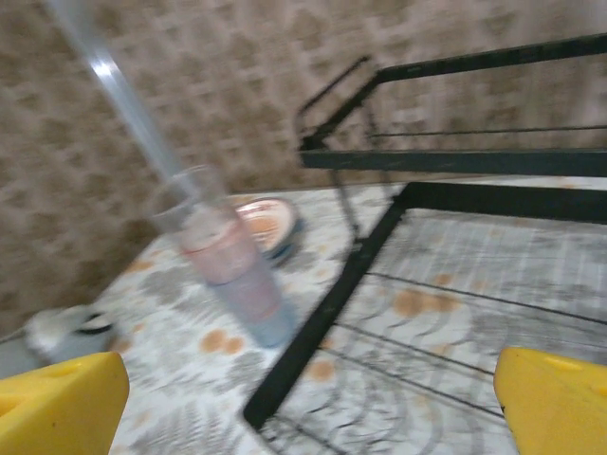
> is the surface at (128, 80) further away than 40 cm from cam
Yes.
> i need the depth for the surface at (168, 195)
Approx. 40.2 cm.
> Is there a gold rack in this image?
No.
